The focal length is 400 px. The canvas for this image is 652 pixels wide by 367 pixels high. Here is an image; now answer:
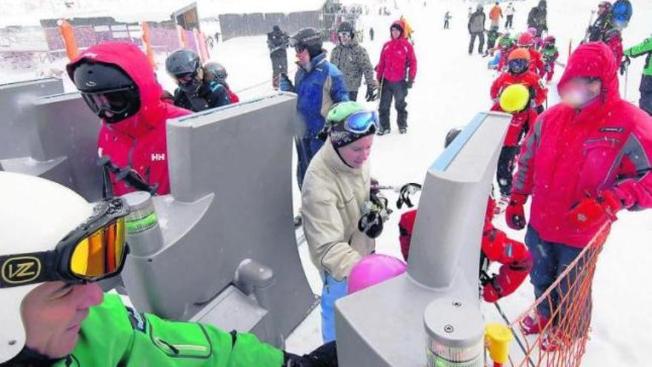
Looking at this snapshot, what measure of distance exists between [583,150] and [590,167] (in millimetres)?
109

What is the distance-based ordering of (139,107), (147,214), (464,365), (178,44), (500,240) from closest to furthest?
(464,365) → (147,214) → (500,240) → (139,107) → (178,44)

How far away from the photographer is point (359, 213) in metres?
2.20

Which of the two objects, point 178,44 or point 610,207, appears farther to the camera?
point 178,44

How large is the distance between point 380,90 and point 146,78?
6.29 metres

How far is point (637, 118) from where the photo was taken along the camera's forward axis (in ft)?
7.03

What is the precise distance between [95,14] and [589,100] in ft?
108

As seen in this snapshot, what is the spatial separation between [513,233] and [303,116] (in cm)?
263

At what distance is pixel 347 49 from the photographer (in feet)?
21.4

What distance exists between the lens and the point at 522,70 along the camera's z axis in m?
4.80

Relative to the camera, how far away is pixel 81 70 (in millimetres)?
1949

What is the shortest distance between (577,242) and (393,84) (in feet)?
17.8

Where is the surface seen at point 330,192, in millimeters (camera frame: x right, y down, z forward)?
(20, 45, 1995)

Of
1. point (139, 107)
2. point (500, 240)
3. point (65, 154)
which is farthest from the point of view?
point (65, 154)

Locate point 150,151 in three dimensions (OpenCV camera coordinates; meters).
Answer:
(-0.95, -0.17, 2.16)

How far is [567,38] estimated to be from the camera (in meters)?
18.9

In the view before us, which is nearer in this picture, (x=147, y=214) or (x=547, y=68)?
(x=147, y=214)

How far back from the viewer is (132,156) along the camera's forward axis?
2178 mm

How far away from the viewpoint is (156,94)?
2.16 m

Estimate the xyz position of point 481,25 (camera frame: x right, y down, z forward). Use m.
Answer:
(6.65, -6.73, 16.92)

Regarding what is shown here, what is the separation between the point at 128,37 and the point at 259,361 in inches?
682

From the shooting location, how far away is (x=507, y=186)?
4.63m

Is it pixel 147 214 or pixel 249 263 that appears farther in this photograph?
pixel 249 263
